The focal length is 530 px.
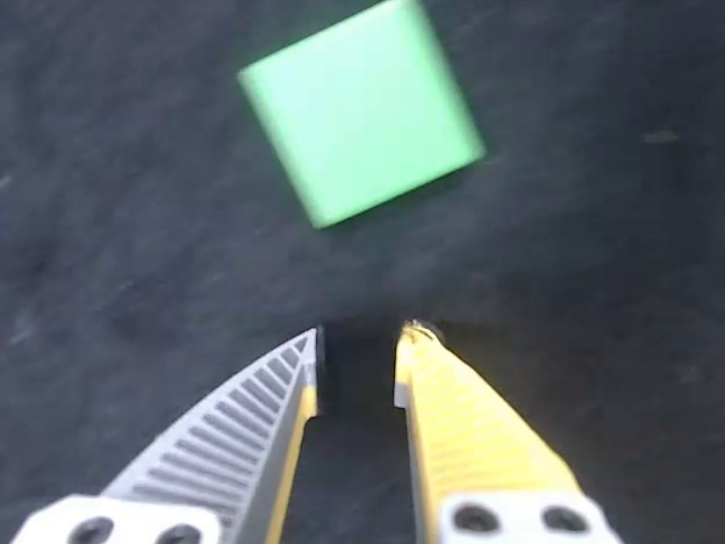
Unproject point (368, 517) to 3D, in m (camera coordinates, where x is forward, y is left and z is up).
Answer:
(0.137, -0.002, -0.063)

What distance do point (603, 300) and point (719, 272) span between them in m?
0.028

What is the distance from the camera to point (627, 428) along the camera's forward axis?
0.134 m

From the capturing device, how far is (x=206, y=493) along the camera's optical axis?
0.259ft

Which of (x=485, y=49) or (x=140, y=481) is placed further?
(x=485, y=49)

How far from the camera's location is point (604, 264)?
0.409ft

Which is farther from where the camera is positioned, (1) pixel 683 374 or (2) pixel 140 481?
(1) pixel 683 374

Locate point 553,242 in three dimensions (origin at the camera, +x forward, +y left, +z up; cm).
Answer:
(12.3, -4.4, 0.7)

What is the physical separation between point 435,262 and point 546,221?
0.027 metres

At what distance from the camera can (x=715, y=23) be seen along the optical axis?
0.116 meters

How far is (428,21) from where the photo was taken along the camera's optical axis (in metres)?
0.113

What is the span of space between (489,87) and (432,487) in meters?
0.082

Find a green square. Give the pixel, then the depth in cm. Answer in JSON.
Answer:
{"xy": [363, 109], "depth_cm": 10.4}

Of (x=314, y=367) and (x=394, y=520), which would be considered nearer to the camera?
(x=314, y=367)

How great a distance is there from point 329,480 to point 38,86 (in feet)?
0.369

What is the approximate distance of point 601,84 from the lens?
0.117 meters

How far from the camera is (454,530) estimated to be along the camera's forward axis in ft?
0.230

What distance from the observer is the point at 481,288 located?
124 mm
